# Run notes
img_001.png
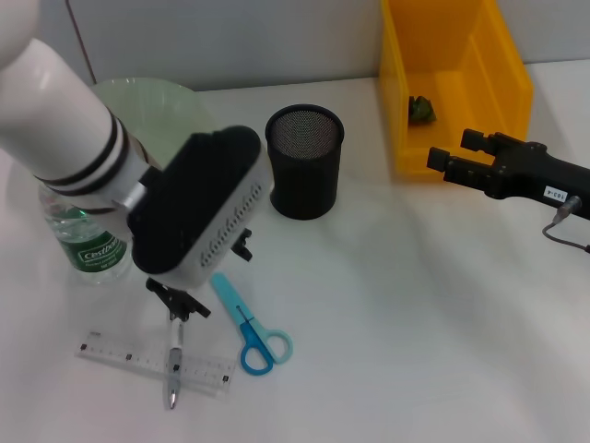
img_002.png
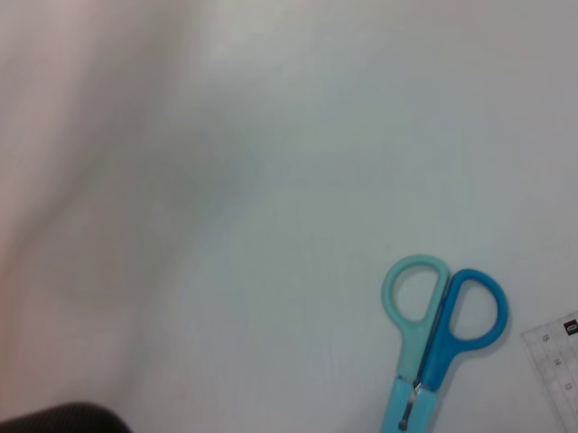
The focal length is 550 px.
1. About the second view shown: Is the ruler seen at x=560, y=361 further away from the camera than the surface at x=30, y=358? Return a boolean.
false
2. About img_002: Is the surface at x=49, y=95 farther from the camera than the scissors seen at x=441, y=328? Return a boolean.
true
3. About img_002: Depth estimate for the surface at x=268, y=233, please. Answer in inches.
That's 11.1 inches.
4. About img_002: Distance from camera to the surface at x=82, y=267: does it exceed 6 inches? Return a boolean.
true
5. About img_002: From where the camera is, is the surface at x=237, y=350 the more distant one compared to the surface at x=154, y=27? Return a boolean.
false
